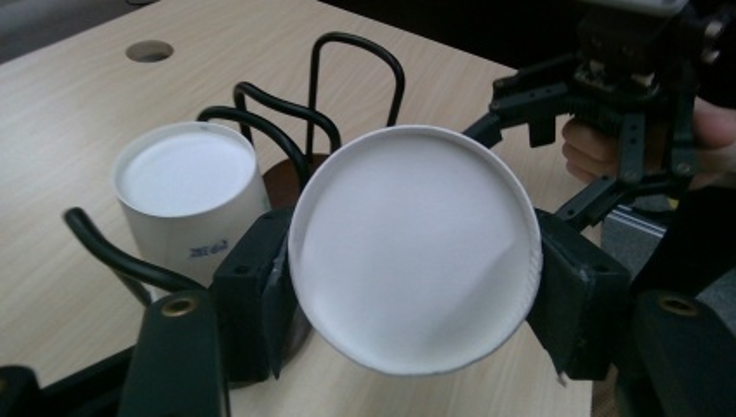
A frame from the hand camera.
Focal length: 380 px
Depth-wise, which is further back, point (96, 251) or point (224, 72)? Point (224, 72).
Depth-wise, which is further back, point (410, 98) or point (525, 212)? Point (410, 98).
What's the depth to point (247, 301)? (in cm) 6.9 cm.
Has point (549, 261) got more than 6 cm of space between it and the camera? Yes.
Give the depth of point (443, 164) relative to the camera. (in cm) 8.2 cm.
